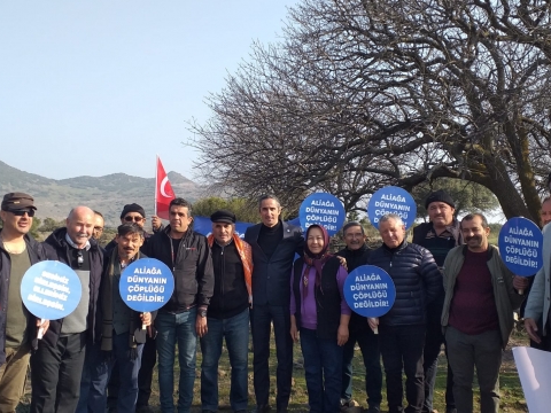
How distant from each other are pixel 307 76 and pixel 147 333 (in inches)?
259

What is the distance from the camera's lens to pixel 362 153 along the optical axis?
31.4 ft

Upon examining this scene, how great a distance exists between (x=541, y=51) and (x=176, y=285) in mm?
6951

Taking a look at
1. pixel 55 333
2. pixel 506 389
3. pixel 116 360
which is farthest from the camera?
pixel 506 389

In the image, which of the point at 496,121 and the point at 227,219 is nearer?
the point at 227,219

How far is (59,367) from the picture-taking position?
14.1 feet

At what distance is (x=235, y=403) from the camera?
5.23 m

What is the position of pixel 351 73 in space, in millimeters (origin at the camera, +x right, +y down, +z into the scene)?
(1373, -2391, 9647)

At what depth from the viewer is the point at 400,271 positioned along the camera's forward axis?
15.6 feet

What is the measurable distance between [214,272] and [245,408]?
141 centimetres

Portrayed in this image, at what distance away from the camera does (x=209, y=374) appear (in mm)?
5057

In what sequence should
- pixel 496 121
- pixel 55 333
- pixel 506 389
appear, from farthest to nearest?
pixel 496 121
pixel 506 389
pixel 55 333

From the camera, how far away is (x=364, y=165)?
9.99 metres

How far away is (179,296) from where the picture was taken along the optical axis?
192 inches

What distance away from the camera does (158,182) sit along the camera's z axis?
9356 mm

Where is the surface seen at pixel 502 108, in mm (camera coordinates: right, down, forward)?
(3399, -1474, 8120)

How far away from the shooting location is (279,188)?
10.2 metres

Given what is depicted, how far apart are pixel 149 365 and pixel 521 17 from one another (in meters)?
7.60

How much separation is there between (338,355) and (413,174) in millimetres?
6074

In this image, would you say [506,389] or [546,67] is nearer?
[506,389]

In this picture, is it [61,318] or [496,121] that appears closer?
[61,318]

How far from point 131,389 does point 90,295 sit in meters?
0.98

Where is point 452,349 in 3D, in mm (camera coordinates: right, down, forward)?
(1449, 1170, 4412)
